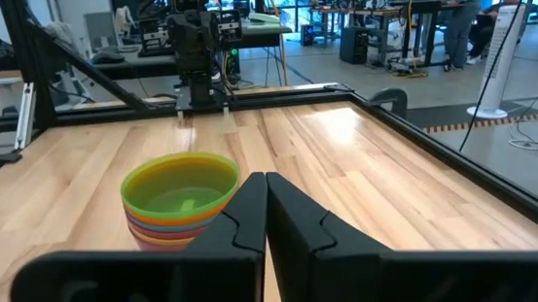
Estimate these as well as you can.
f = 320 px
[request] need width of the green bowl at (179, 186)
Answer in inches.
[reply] 4
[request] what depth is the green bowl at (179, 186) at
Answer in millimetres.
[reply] 351
